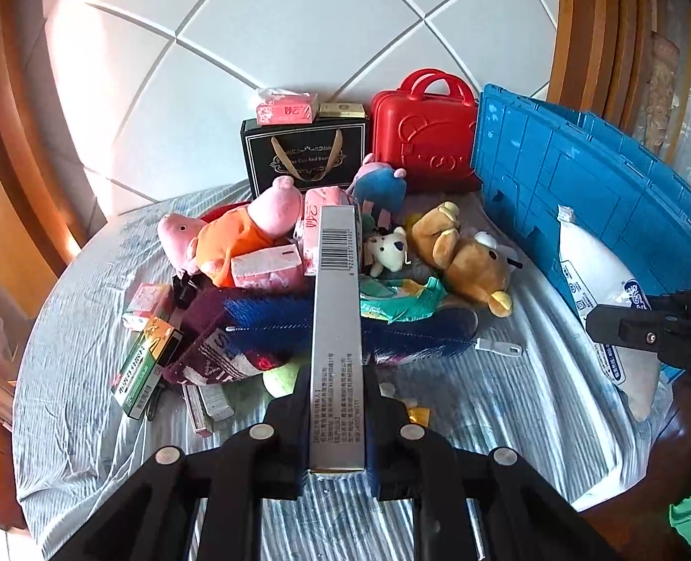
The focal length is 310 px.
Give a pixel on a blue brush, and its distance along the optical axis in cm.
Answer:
[275, 317], 33.8 cm

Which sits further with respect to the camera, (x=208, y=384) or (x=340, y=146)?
(x=340, y=146)

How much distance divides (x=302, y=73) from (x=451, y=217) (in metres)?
0.530

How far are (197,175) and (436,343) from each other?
28.73 inches

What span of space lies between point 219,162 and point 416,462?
83.5cm

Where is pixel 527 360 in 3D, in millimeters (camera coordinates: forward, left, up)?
(411, -287, -121)

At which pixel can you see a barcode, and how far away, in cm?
(337, 249), 13.5 cm

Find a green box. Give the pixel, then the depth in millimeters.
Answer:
[148,362], 343 millimeters

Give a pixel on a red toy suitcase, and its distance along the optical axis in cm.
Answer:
(422, 133), 59.8 cm

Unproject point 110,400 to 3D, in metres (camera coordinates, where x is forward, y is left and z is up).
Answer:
(0.350, 0.370, -0.183)

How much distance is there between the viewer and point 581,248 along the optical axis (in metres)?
0.114

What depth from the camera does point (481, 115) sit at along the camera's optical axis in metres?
0.518

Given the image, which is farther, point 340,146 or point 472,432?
point 340,146

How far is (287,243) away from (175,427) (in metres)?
0.305

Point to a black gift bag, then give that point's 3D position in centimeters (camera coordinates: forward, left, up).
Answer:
(305, 152), at (63.6, 8.7, 28.3)

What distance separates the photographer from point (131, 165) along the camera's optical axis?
647 mm

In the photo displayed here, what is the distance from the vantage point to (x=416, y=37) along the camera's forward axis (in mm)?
592

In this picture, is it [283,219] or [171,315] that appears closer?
[283,219]

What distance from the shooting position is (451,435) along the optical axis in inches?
13.41

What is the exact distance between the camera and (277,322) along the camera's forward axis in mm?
336

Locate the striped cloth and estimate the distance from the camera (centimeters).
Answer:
(485, 407), 36.4 centimeters

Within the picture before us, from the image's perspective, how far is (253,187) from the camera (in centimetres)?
67.6

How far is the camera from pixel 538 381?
38.4 cm
